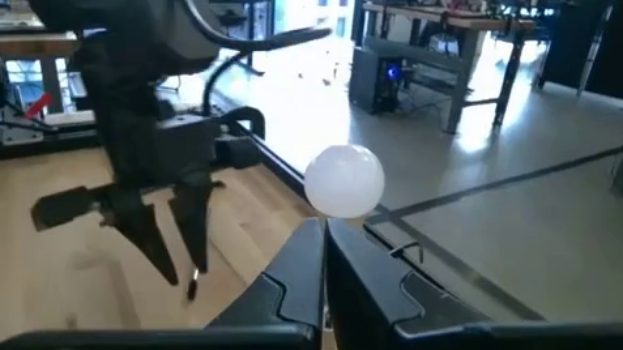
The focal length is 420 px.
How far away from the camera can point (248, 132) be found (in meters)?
0.709

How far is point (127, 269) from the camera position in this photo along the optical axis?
1.296 ft

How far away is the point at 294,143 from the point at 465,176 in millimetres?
1112

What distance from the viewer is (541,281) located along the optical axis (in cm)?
179.5

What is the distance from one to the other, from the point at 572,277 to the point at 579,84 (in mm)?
3228

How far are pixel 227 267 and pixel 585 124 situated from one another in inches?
161.15

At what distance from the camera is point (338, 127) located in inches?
127.17

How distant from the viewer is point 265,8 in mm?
4637

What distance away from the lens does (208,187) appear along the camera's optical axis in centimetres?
34.9

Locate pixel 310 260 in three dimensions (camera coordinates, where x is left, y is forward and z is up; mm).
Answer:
(0, 79, -16)

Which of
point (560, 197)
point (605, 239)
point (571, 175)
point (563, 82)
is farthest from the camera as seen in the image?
point (563, 82)

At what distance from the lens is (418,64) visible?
3.632 metres

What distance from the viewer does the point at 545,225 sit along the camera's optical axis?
2196mm

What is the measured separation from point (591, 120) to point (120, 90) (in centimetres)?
436.5

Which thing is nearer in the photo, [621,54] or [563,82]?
[621,54]

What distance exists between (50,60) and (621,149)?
3.702m

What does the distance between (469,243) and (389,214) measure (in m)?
0.392

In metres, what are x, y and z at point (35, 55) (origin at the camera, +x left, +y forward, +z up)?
(0.946, 1.393, 0.410)

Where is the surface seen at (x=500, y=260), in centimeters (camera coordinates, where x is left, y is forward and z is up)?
(-82.6, 190.5, -37.4)

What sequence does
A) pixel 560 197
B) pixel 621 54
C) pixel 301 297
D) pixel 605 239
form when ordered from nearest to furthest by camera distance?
pixel 301 297 < pixel 605 239 < pixel 560 197 < pixel 621 54

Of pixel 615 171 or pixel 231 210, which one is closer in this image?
pixel 231 210

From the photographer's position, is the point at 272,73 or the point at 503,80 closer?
the point at 503,80

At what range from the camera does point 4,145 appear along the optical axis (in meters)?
0.571
